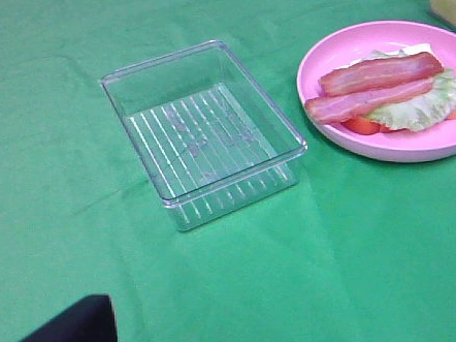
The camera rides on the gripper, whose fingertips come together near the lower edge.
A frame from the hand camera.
What distance lies between the bacon seen at (386,71) and the tips of the gripper? 0.447 m
